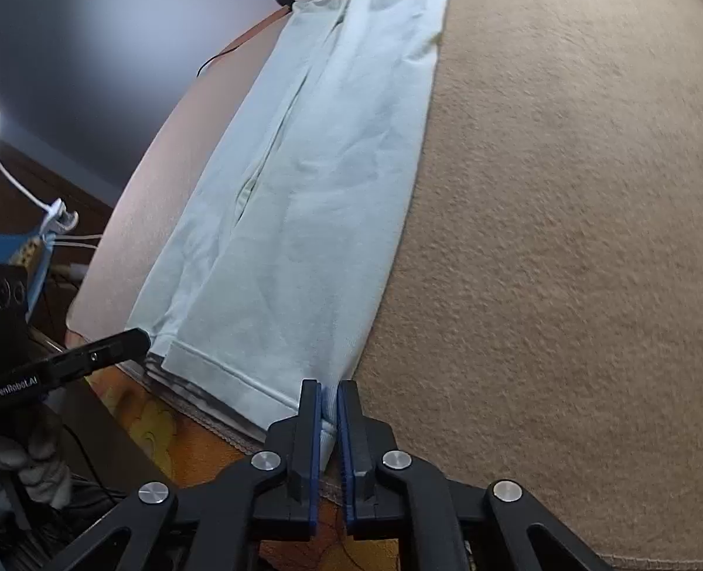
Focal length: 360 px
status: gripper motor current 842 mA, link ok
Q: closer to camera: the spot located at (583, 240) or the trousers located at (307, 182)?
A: spot located at (583, 240)
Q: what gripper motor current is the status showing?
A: The gripper motor current is 842 mA.
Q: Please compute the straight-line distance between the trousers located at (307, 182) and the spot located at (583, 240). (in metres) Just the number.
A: 0.144
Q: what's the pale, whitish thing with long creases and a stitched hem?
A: It's a folded garment that looks like a pair of trousers.
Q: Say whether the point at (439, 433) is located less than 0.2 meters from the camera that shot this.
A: yes
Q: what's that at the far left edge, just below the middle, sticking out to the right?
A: It's a black arm-like device part with white lettering on it.
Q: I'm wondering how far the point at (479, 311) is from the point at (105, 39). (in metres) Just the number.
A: 1.043
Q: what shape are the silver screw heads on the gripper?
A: round, flat discs
